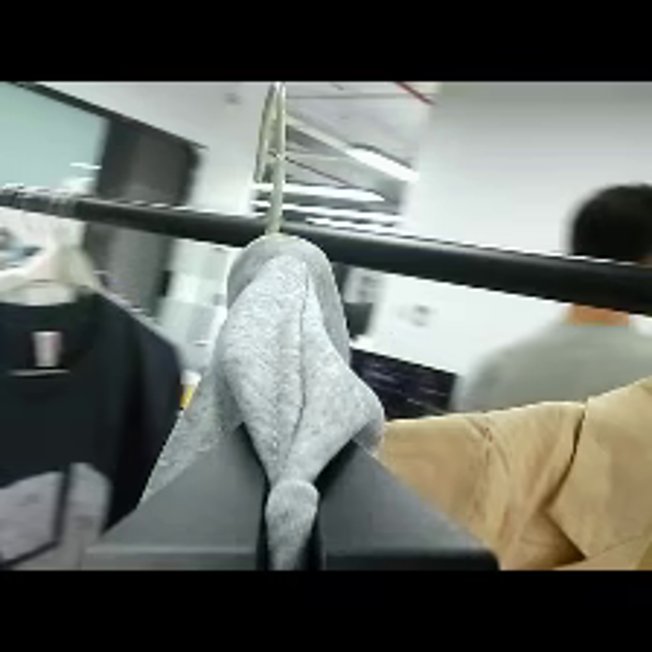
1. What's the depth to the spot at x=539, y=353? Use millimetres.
1068
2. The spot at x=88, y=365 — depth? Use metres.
0.765
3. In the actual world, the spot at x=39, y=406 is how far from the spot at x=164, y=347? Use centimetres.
15.9
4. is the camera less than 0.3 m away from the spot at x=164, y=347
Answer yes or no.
no
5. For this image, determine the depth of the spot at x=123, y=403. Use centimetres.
79.4
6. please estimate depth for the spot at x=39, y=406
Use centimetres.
73.6
